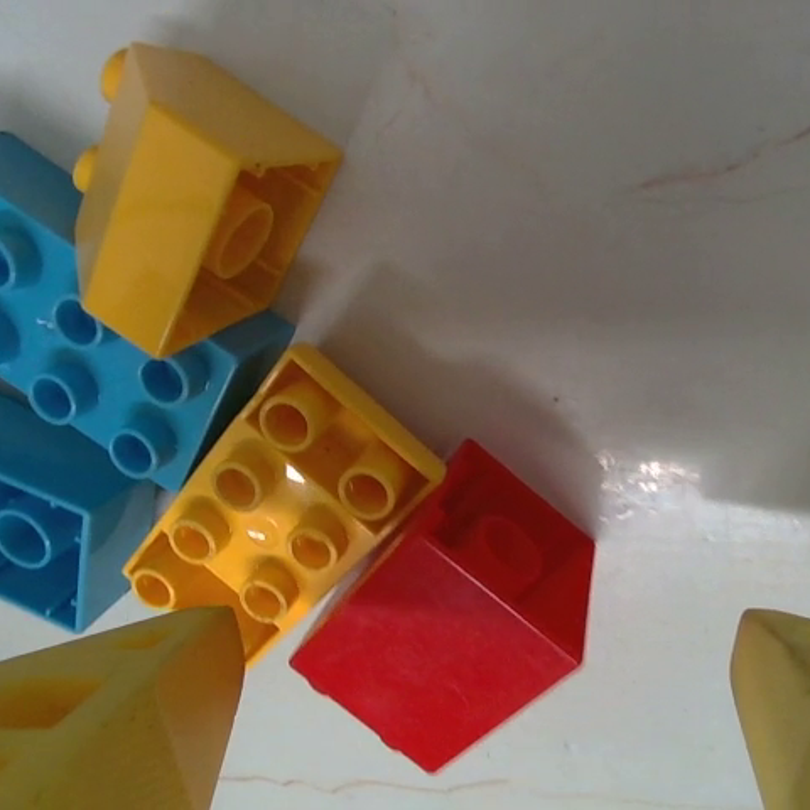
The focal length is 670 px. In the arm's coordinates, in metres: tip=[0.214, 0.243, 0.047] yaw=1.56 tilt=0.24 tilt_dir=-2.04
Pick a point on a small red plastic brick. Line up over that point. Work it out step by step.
Small red plastic brick: pixel (466, 623)
Spot straight below the gripper: (492, 632)
Gap right in the picture ≈ -0.004 m
Gap up in the picture ≈ 0.001 m
Picture right, in the arm's axes = (cos(yaw), sin(yaw)) = (cos(1.56), sin(1.56)) = (0.011, 1.000)
Picture up, in the arm's axes = (-sin(yaw), cos(yaw)) = (-1.000, 0.011)
Move = gap right · picture right + gap up · picture up = -0.004 · (0.011, 1.000) + 0.001 · (-1.000, 0.011) = (-0.001, -0.004) m
New position = tip + move = (0.214, 0.243) + (-0.001, -0.004) = (0.213, 0.239) m
Distance to move = √((-0.001)² + (-0.004)²) = 0.004 m
Lined up before the move (within 0.02 m)? 0.004 < 0.02, so yes
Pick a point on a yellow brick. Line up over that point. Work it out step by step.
Yellow brick: pixel (203, 181)
Spot straight below the gripper: (492, 632)
Gap right in the picture ≈ -0.037 m
Gap up in the picture ≈ 0.063 m
Picture right, in the arm's axes = (cos(yaw), sin(yaw)) = (cos(1.56), sin(1.56)) = (0.011, 1.000)
Picture up, in the arm's axes = (-sin(yaw), cos(yaw)) = (-1.000, 0.011)
Move = gap right · picture right + gap up · picture up = -0.037 · (0.011, 1.000) + 0.063 · (-1.000, 0.011) = (-0.063, -0.036) m
New position = tip + move = (0.214, 0.243) + (-0.063, -0.036) = (0.151, 0.207) m
Distance to move = √((-0.063)² + (-0.036)²) = 0.073 m
Lined up before the move (within 0.02 m)? 0.073 ≥ 0.02, so no
